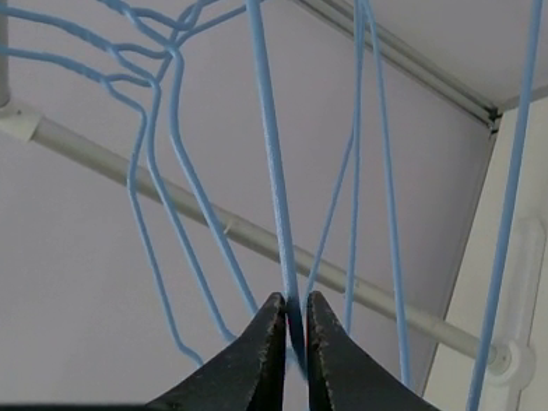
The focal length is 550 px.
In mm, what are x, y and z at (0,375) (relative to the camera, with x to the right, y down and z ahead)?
(-308, 192, 626)

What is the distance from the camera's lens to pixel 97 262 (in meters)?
0.678

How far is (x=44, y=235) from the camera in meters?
0.663

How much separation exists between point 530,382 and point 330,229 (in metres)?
0.331

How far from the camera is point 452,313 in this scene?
2.481 ft

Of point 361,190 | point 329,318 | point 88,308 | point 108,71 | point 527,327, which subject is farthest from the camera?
point 361,190

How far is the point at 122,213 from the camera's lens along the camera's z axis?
0.697 metres

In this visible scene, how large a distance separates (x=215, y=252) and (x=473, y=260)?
0.364 metres

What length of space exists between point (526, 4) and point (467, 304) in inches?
15.77

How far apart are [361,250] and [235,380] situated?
732mm

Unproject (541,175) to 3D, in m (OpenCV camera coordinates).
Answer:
(0.364, -0.041, 0.723)

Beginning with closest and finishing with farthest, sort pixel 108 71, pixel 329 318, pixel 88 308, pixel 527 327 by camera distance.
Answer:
pixel 329 318, pixel 527 327, pixel 88 308, pixel 108 71

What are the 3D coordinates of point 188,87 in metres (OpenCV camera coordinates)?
(-0.113, -0.157, 0.745)

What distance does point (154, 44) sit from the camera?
0.740m

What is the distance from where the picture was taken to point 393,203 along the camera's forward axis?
82.2 cm

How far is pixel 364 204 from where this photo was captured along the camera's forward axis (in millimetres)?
816

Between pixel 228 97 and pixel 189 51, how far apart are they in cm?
7.9

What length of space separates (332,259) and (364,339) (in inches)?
4.99

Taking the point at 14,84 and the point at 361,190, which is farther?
the point at 361,190

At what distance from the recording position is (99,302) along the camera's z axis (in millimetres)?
673

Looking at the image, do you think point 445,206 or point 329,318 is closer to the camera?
point 329,318

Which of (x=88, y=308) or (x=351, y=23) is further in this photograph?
(x=351, y=23)

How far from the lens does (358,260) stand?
800 millimetres
